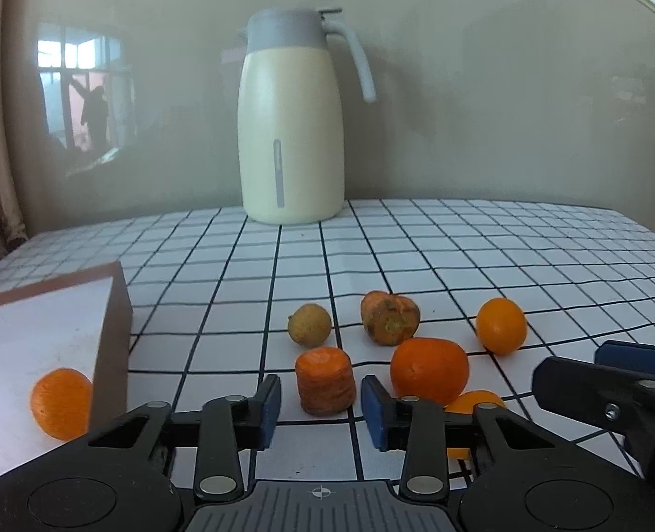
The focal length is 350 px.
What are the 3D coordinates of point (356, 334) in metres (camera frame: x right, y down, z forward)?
(0.019, 0.045, 0.228)

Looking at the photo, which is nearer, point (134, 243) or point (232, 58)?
point (134, 243)

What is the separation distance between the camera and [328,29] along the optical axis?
360 millimetres

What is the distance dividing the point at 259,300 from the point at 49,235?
0.483 meters

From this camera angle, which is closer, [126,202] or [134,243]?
[134,243]

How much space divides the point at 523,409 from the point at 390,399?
107 millimetres

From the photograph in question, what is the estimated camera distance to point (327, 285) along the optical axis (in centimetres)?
29.2

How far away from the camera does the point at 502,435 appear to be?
7.1cm

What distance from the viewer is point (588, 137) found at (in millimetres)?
524

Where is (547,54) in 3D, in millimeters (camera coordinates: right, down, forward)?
(396, -395, 461)

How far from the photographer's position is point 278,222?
42.4 centimetres

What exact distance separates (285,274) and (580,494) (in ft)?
0.928

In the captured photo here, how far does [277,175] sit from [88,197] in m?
0.387

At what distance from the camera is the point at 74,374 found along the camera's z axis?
14.3cm

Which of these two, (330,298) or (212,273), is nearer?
(330,298)

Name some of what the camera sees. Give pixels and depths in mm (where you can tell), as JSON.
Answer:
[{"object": "brown round fruit", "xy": [309, 324], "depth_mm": 207}, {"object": "shallow brown box", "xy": [114, 331], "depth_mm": 181}, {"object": "cream jug", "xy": [291, 128], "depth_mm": 379}, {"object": "upright carrot stub", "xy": [324, 383], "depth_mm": 155}, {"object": "small orange", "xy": [473, 400]}]

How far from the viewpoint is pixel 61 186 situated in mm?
502

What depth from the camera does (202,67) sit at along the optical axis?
1.500ft
